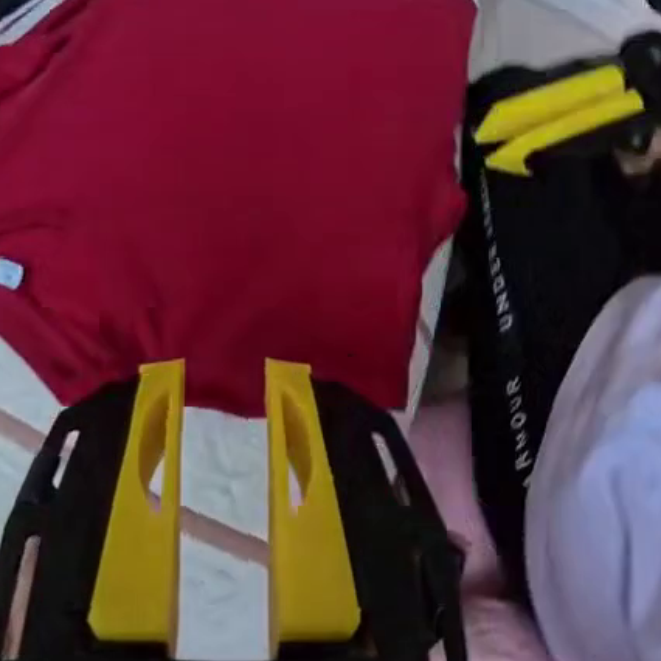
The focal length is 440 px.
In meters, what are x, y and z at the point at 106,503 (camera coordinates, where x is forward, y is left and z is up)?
(0.070, 0.041, -0.033)

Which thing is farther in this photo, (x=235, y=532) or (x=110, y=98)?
(x=110, y=98)

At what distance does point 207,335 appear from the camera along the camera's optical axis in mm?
258

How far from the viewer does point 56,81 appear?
1.147 ft

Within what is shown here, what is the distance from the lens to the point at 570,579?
259mm

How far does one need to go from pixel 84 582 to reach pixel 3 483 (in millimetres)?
217

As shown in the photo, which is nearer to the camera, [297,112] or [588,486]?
[588,486]

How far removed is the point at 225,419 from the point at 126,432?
158mm

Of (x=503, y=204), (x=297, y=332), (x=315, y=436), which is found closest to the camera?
(x=315, y=436)

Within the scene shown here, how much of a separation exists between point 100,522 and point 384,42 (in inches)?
20.03

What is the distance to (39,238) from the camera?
26.9 centimetres

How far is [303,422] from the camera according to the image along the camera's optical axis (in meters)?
0.100

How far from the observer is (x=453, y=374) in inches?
19.85

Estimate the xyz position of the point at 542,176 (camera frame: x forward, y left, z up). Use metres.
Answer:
(0.431, -0.229, 0.160)

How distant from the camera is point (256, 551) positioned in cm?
21.4

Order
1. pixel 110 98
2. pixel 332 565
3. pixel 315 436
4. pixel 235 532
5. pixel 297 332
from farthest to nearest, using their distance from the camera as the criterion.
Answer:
pixel 110 98, pixel 297 332, pixel 235 532, pixel 315 436, pixel 332 565

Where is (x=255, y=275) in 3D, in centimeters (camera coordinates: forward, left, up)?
(28.1, 4.8, 3.6)

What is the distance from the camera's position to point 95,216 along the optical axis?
0.282 meters

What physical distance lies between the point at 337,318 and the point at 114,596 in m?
0.235

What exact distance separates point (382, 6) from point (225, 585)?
60.4 centimetres

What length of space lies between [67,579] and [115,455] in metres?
0.030

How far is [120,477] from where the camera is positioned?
0.076 metres
